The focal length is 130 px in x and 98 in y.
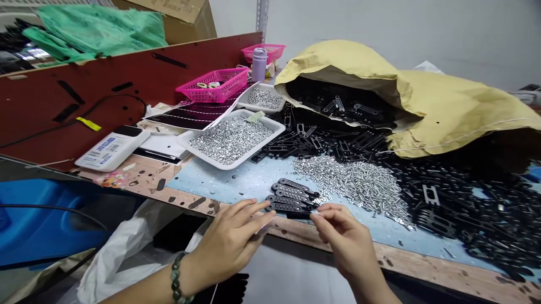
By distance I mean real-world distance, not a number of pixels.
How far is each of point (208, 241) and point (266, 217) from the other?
88mm

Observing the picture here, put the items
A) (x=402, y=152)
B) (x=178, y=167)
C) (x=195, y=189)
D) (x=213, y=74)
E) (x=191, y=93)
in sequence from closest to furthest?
(x=195, y=189) → (x=178, y=167) → (x=402, y=152) → (x=191, y=93) → (x=213, y=74)

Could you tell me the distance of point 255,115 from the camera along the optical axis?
404 mm

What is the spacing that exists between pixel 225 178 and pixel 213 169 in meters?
0.05

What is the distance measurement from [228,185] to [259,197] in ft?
0.26

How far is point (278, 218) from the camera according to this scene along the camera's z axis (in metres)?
0.27

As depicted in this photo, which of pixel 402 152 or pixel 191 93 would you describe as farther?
pixel 191 93

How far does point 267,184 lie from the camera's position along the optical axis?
1.057 ft

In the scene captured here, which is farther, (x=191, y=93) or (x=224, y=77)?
(x=224, y=77)

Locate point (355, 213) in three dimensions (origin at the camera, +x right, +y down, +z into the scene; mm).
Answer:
(201, 184, 300)

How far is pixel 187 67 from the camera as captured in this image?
45.1 cm

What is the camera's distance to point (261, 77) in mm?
690

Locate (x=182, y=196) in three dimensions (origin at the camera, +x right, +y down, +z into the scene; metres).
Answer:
(-0.179, 0.123, 0.283)

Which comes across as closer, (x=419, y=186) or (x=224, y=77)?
(x=419, y=186)

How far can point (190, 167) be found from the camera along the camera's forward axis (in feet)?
1.09

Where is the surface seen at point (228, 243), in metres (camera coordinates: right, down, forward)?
(-0.050, 0.158, 0.173)

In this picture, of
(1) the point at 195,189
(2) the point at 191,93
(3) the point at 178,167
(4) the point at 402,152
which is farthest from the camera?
(2) the point at 191,93

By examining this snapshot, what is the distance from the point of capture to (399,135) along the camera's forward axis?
40.8 centimetres

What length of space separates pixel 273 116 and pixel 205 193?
1.186 ft

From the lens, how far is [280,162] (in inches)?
14.59

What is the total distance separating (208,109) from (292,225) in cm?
55.9

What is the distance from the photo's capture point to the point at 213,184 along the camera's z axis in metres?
0.31

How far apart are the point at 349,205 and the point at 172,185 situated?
40.7cm
